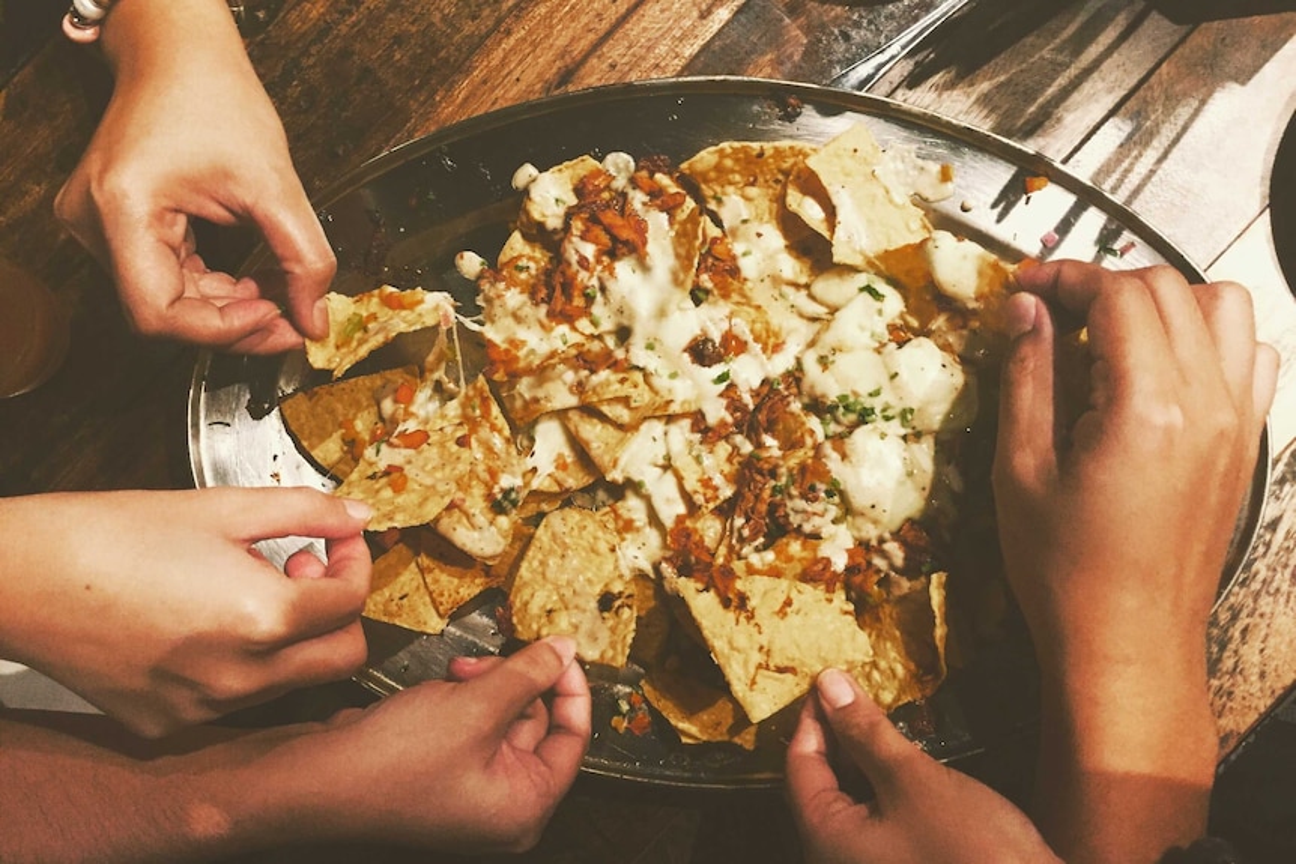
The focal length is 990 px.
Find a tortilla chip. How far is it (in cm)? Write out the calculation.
Location: (775, 637)
Opposite edges: (668, 589), (871, 655)
Apparent size = sqrt((871 - 668)^2 + (655 - 589)^2) = 213 px
Actual size ≈ 7.5 cm
Distance = focal length * actual size / apparent size = 990 * 7.5 / 213 = 34.9 cm
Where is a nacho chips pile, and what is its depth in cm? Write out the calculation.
Location: (687, 427)
Opposite edges: (339, 493), (988, 355)
Apparent size = sqrt((988 - 339)^2 + (493 - 355)^2) = 664 px
Actual size ≈ 24.2 cm
Distance = focal length * actual size / apparent size = 990 * 24.2 / 664 = 36.1 cm
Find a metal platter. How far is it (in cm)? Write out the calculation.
Location: (475, 214)
Opposite edges: (205, 356), (1265, 447)
Apparent size = sqrt((1265 - 205)^2 + (447 - 356)^2) = 1064 px
Actual size ≈ 40.3 cm
Distance = focal length * actual size / apparent size = 990 * 40.3 / 1064 = 37.5 cm
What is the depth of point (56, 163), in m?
0.393
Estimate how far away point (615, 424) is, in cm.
35.5
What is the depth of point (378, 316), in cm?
36.1
